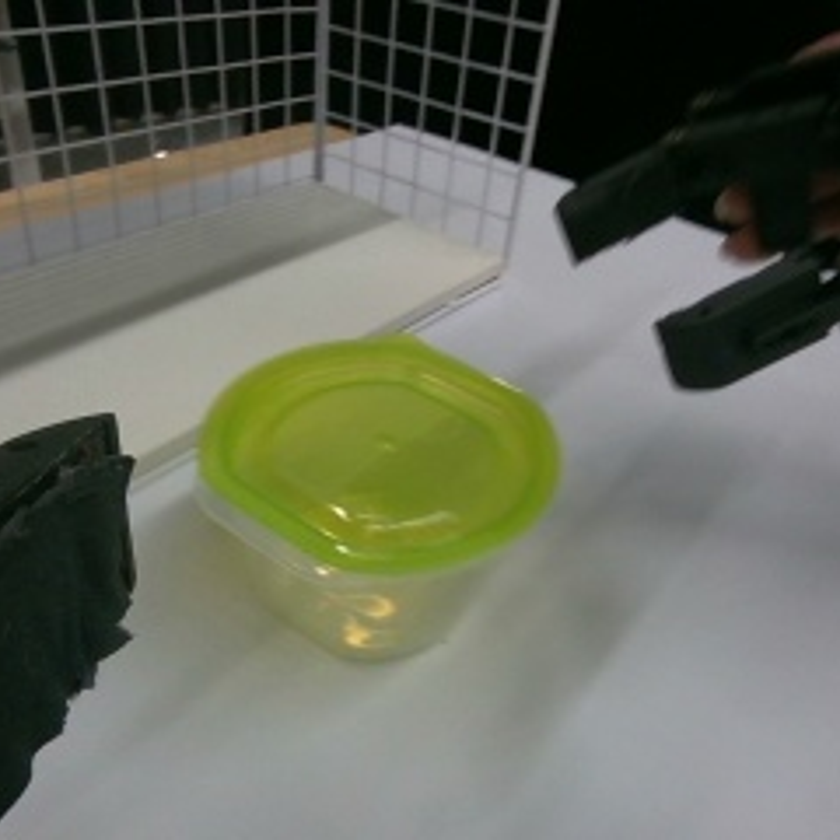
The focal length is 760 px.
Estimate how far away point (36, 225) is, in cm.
45.1
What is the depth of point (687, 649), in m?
0.256
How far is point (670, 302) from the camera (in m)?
0.467
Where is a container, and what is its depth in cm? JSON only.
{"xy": [376, 509], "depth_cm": 21.1}
